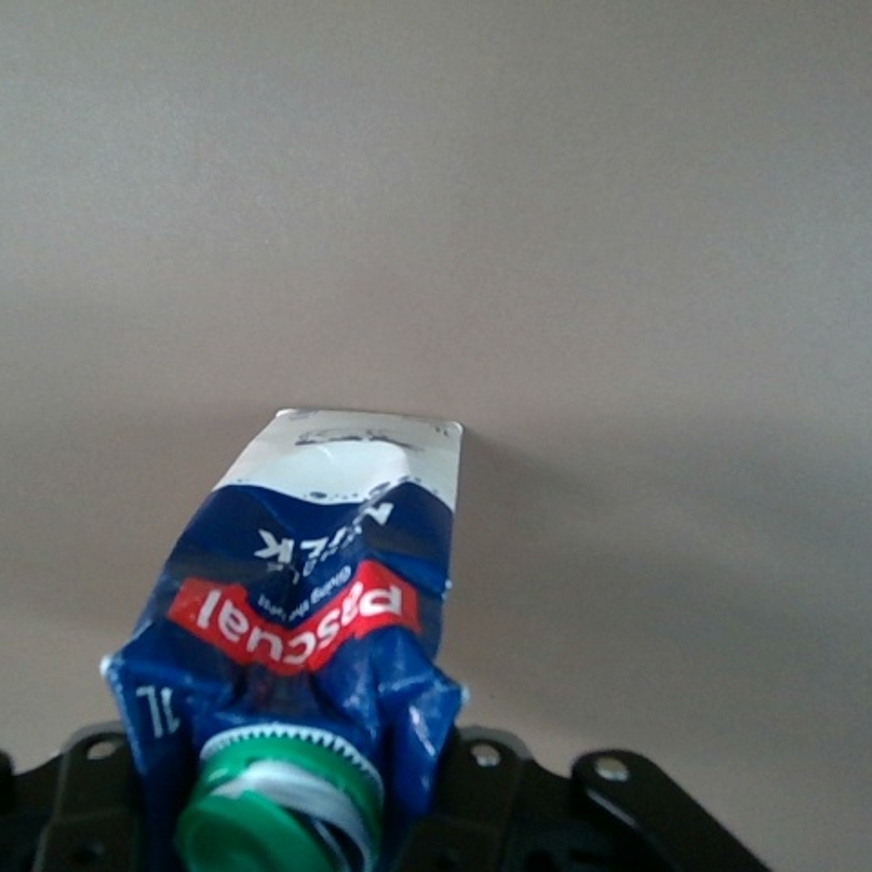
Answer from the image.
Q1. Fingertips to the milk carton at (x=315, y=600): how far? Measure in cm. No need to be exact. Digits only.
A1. 5

